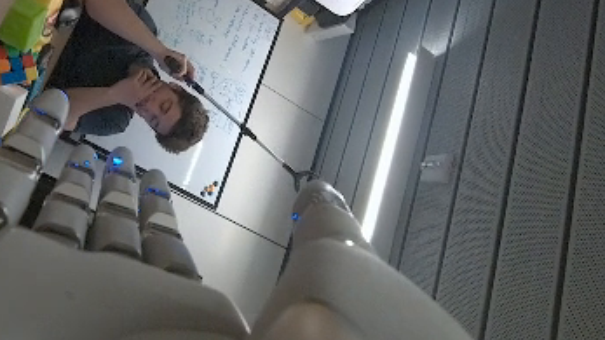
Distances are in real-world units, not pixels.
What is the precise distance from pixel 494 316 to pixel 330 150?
1276 mm

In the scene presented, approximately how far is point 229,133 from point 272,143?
48.4 cm

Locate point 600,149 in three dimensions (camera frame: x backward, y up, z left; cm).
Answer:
(-151.1, 6.3, -88.7)

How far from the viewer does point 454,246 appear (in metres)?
1.743

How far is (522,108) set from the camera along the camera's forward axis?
5.780 feet

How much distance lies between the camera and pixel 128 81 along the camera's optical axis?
1.183 m

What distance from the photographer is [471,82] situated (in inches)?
78.18

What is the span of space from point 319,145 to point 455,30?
944mm

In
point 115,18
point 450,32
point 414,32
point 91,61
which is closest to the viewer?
point 115,18

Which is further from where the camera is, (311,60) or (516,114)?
(311,60)

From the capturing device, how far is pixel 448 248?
1.755m

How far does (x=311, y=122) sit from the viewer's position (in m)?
2.692

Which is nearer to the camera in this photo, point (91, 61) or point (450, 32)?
point (91, 61)

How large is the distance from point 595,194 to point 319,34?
5.538 ft

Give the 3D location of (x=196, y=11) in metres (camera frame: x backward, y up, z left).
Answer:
(-2.047, 0.813, 0.586)

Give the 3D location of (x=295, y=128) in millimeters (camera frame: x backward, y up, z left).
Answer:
(-2624, 256, 67)

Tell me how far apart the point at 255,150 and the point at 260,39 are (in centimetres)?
62.5

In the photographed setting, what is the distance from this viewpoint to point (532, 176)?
1.633 m

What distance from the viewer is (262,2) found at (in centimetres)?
240.5

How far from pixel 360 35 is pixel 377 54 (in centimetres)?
31.7

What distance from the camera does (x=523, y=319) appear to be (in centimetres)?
146.3

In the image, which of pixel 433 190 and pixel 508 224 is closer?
pixel 508 224

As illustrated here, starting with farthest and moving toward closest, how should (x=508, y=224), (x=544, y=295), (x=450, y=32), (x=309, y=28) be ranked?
(x=309, y=28) > (x=450, y=32) > (x=508, y=224) > (x=544, y=295)
